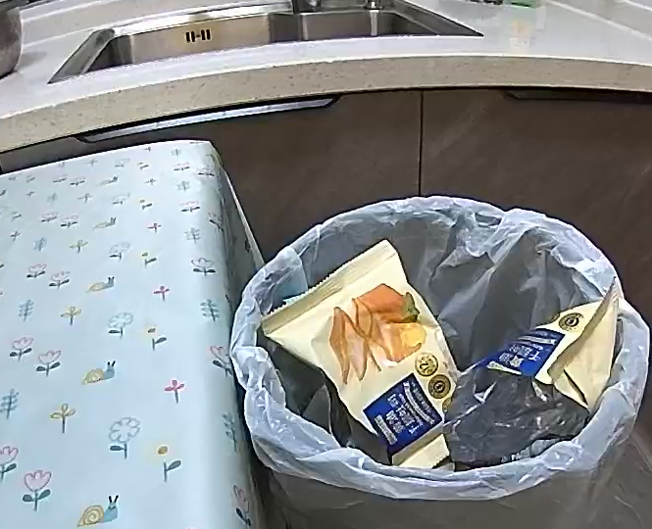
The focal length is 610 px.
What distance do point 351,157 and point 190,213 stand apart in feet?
0.979

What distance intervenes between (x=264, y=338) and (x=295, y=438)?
0.273 feet

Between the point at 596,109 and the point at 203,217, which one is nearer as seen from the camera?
the point at 203,217

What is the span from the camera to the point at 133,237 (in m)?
0.460

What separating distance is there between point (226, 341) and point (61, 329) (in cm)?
11.1

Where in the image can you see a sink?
(259, 34)

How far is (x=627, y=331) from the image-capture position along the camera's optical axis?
334 millimetres

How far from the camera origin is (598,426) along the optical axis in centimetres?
28.2

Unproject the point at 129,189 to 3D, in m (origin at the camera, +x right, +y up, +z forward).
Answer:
(-0.179, 0.074, 0.542)

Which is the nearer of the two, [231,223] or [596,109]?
[231,223]

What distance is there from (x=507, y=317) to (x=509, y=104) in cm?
37.6

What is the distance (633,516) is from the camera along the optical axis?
99.9 cm

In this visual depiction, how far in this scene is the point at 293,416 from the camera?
303 millimetres

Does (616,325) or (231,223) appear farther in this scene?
(231,223)

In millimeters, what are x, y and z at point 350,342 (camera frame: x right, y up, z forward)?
(15, -49, 379)

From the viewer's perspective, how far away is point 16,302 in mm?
396

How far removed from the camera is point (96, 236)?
18.37 inches

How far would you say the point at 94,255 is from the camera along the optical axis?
0.443m
